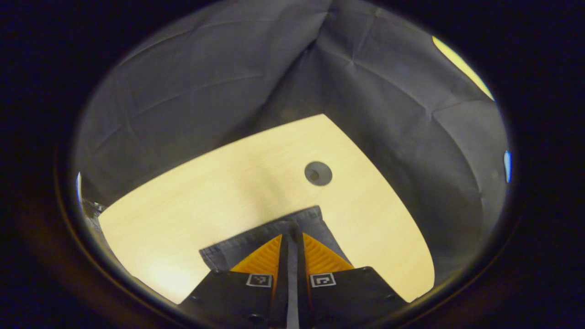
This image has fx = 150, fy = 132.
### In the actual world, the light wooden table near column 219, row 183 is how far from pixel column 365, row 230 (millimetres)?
250

